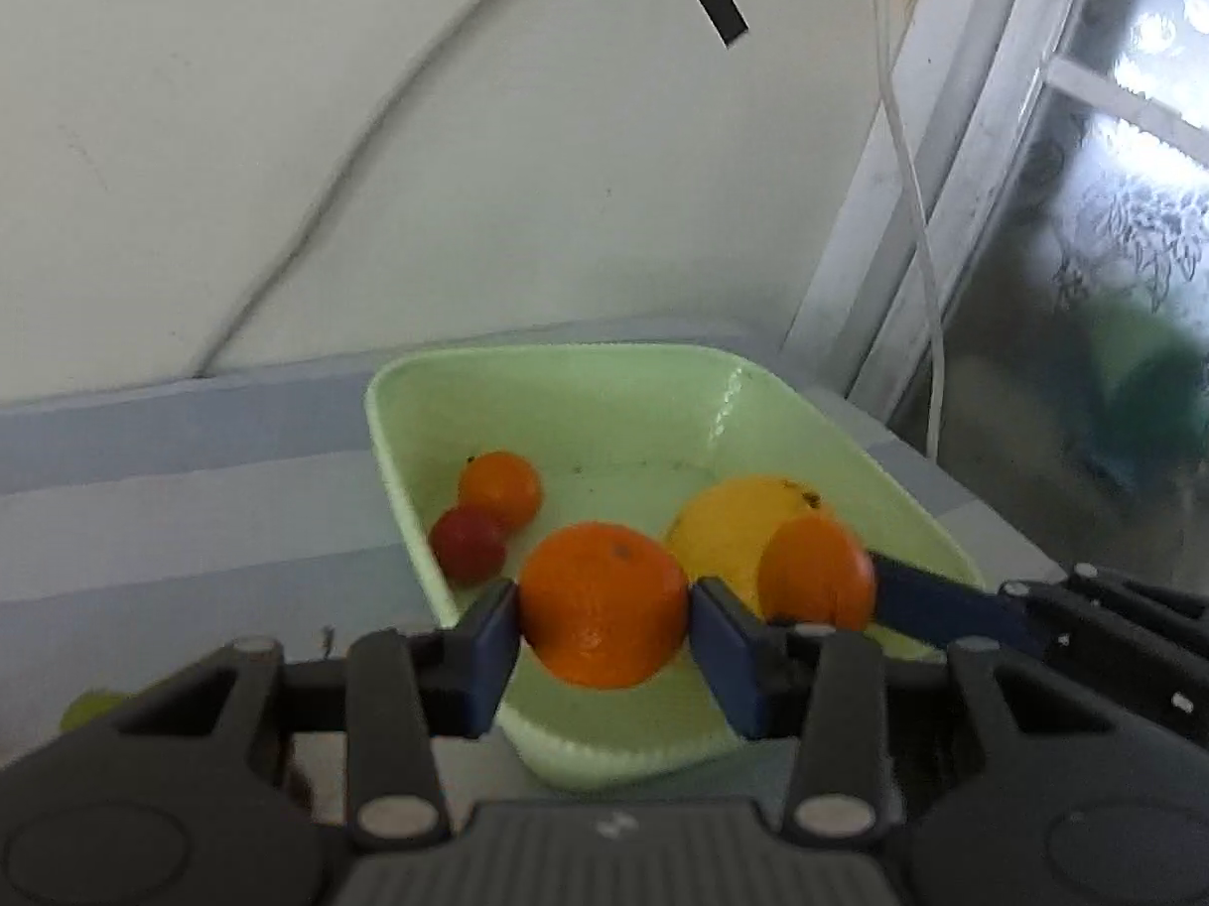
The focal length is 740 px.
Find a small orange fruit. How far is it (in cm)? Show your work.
Position in the image: (502, 489)
Edges: (464, 466), (538, 510)
Size in pixels = √((538 - 464)² + (510 - 466)²) = 86 px
Real size ≈ 3.0 cm
Distance = focal length × real size / size in pixels = 740 × 3.0 / 86 = 25.8 cm
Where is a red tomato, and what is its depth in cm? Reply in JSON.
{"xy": [469, 543], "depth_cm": 22.6}
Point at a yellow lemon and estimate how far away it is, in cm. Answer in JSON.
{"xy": [736, 524], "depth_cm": 21.8}
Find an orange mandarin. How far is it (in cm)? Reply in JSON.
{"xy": [604, 601], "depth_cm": 13.3}
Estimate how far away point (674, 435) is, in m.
0.303
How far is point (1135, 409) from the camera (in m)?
0.404
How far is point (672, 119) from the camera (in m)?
0.370
